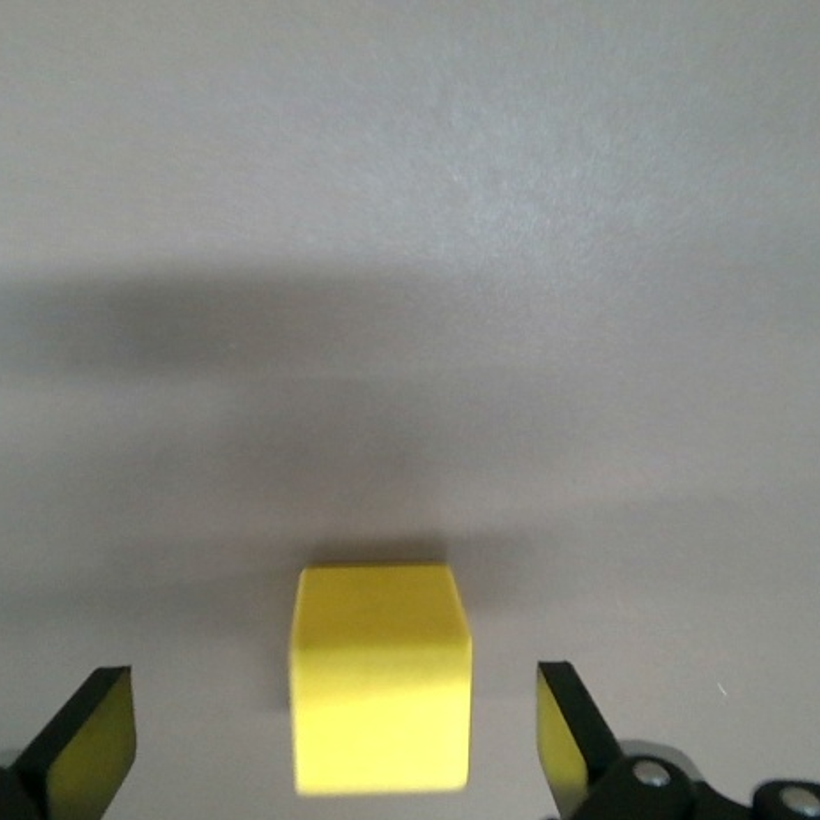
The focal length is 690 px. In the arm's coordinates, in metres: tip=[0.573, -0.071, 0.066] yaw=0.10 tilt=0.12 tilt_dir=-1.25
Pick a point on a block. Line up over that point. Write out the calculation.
Block: pixel (380, 672)
Spot straight below the gripper: (338, 619)
Offset right in the image ~ 0.012 m
Offset up in the image ~ -0.010 m
Image right, in the arm's axes = (cos(yaw), sin(yaw)) = (cos(0.10), sin(0.10)) = (0.995, 0.100)
Image up, in the arm's axes = (-sin(yaw), cos(yaw)) = (-0.100, 0.995)
Move = offset right * image right + offset up * image up = 0.012 * (0.995, 0.100) + (-0.010) * (-0.100, 0.995) = (0.013, -0.009) m
New position = tip + move = (0.573, -0.071) + (0.013, -0.009) = (0.586, -0.080) m
Distance to move = sqrt(0.013**2 + (-0.009)**2) = 0.016 m
Lined up already (within 0.02 m)? 0.016 < 0.02, so yes
